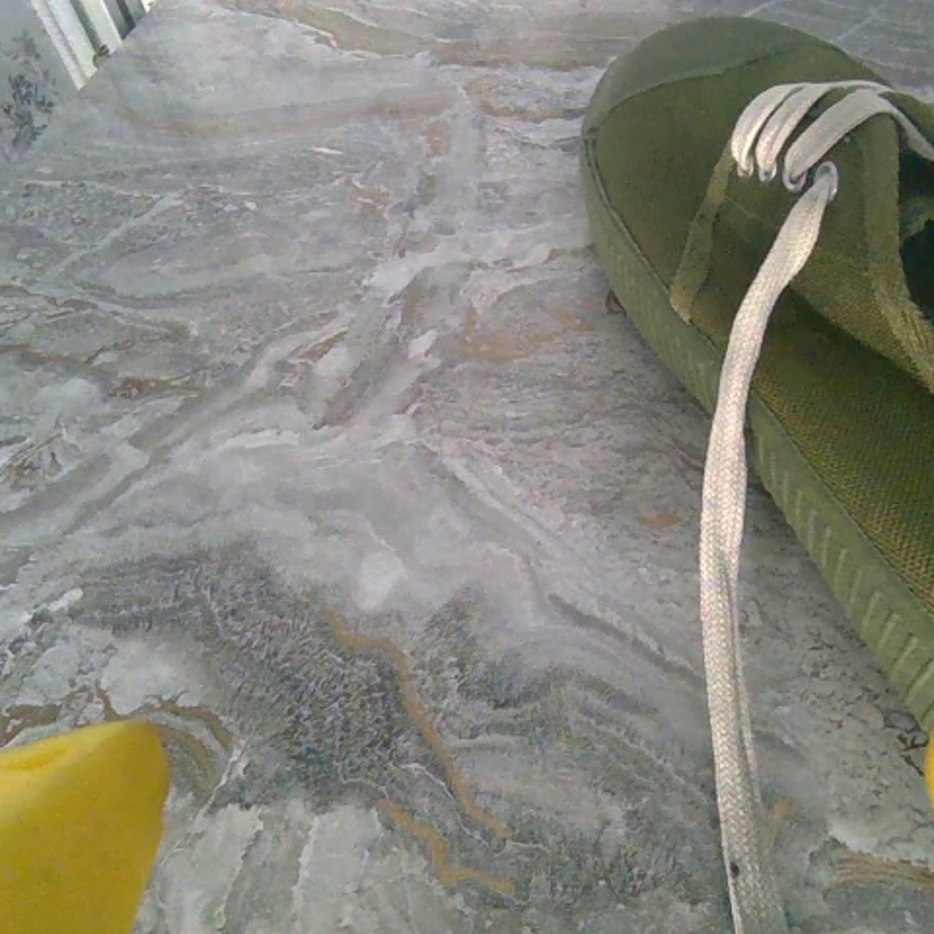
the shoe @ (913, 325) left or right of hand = right
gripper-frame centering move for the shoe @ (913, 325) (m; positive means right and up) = (0.071, 0.034)
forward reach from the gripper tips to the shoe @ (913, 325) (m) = 0.073
